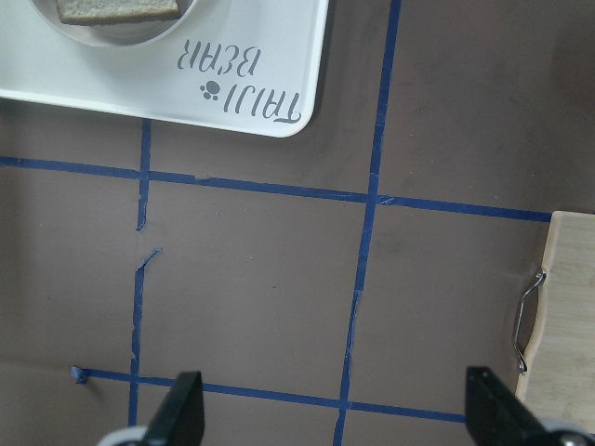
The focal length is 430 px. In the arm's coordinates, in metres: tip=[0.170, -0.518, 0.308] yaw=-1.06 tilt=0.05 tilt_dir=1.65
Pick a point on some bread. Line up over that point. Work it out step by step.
Bread: pixel (112, 13)
Where the gripper would land: (323, 249)
Error right in the image ≈ -0.201 m
Error up in the image ≈ 0.242 m
Image right, in the arm's axes = (cos(yaw), sin(yaw)) = (cos(-1.06), sin(-1.06)) = (0.489, -0.872)
Image up, in the arm's axes = (-sin(yaw), cos(yaw)) = (0.872, 0.489)
Move = error right × image right + error up × image up = -0.201 × (0.489, -0.872) + 0.242 × (0.872, 0.489) = (0.113, 0.294) m
Target = tip + move = (0.170, -0.518) + (0.113, 0.294) = (0.283, -0.224) m
Length of the move = √(0.113² + 0.294²) = 0.315 m
Lined up before moving (within 0.02 m)? 0.315 ≥ 0.02, so no
